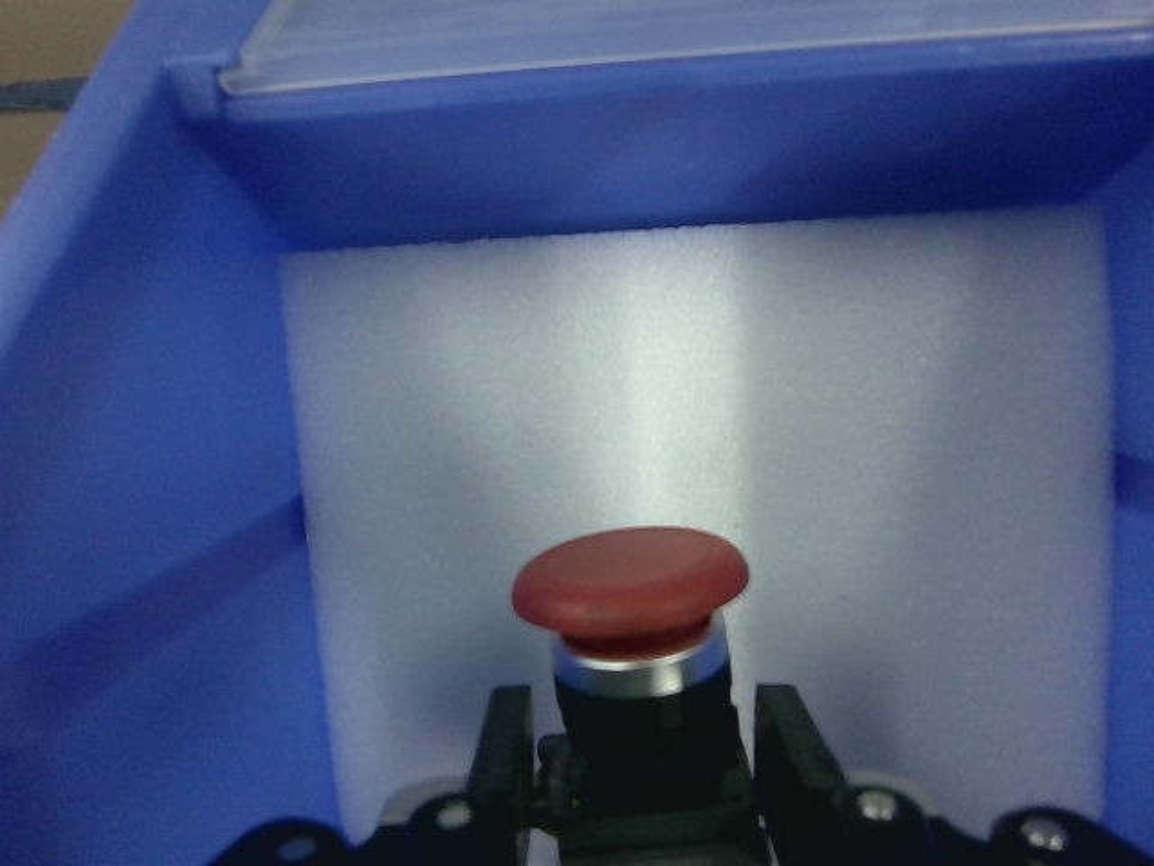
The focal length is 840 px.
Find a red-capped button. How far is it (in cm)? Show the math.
Location: (631, 594)
Edge pixels: (512, 592), (740, 592)
Span in pixels = 740 − 512 = 228 px
Actual span ≈ 3.9 cm
Depth = focal length × actual span ÷ span in pixels = 840 × 3.9 ÷ 228 = 14.4 cm
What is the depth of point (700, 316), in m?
0.183
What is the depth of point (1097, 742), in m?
0.189
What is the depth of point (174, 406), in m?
0.140
